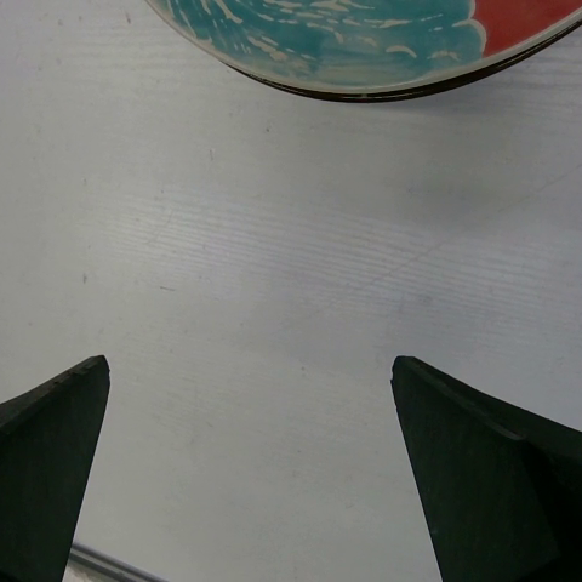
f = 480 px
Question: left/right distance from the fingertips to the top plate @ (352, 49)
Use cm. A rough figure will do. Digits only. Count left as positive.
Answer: -4

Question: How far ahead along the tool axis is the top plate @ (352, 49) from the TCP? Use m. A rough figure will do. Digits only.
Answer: 0.09

